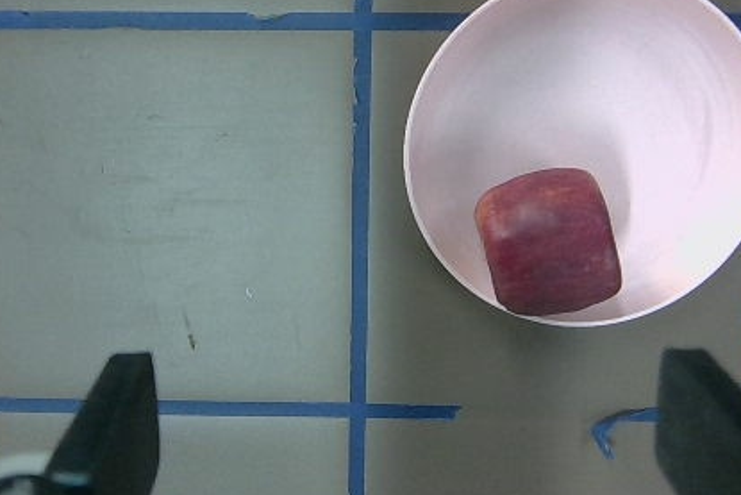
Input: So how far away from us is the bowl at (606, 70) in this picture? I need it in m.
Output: About 0.459 meters.
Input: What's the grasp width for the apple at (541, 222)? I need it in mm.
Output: I'd say 62 millimeters.
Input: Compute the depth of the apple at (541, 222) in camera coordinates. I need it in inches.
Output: 16.0 inches from the camera.
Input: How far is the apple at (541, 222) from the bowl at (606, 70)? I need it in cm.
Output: My estimate is 10.6 centimeters.
